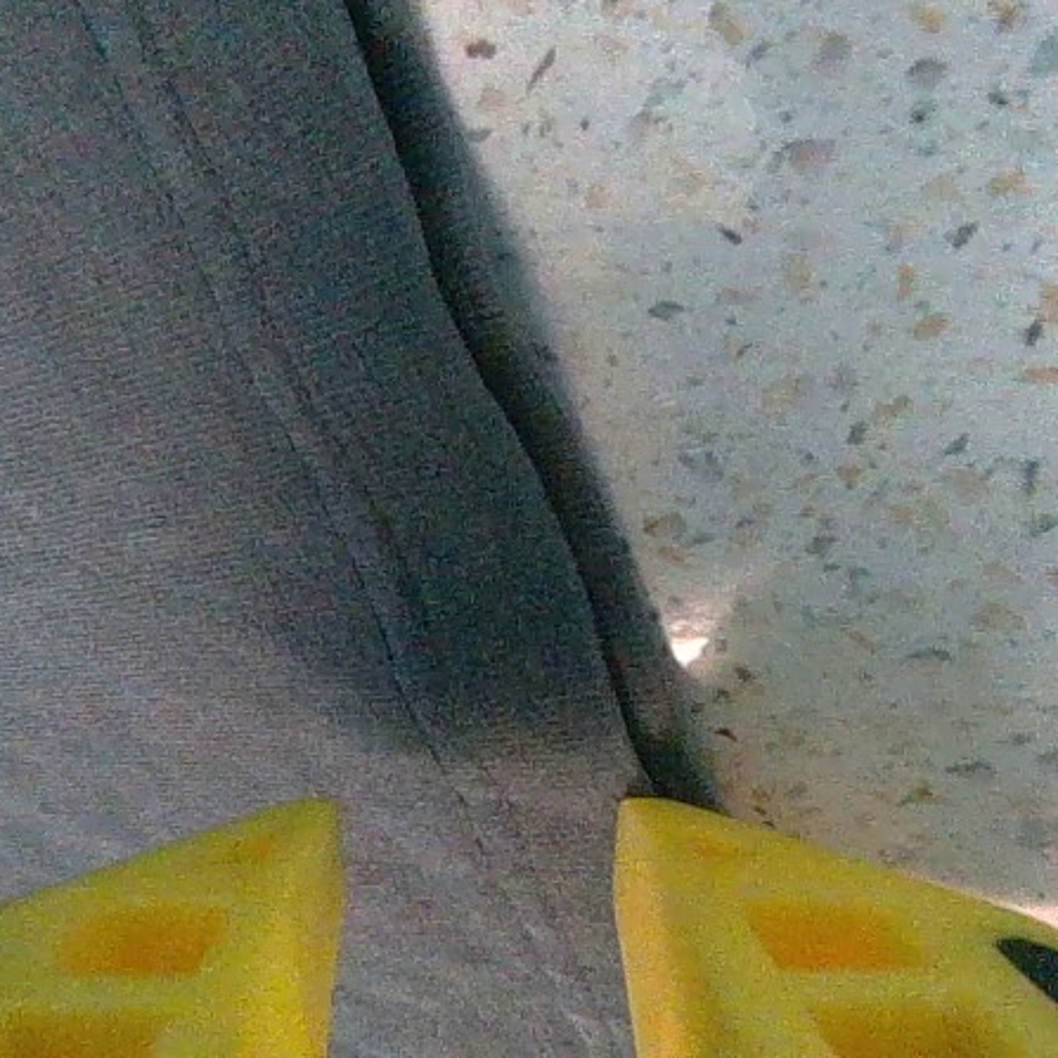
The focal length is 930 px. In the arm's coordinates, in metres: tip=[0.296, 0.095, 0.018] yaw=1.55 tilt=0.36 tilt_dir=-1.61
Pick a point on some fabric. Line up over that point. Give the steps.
Fabric: at (131, 526)
Spot straight below the gripper: (503, 788)
Offset right in the picture: about -0.044 m
Offset up in the picture: about 0.024 m
Picture right, in the arm's axes = (cos(yaw), sin(yaw)) = (cos(1.55), sin(1.55)) = (0.021, 1.000)
Picture up, in the arm's axes = (-sin(yaw), cos(yaw)) = (-1.000, 0.021)
Move = offset right * picture right + offset up * picture up = -0.044 * (0.021, 1.000) + 0.024 * (-1.000, 0.021) = (-0.025, -0.043) m
Target = tip + move = (0.296, 0.095) + (-0.025, -0.043) = (0.271, 0.052) m
Length of the move = sqrt((-0.025)^2 + (-0.043)^2) = 0.050 m
Lined up to begin with (within 0.02 m)? 0.050 >= 0.02, so no
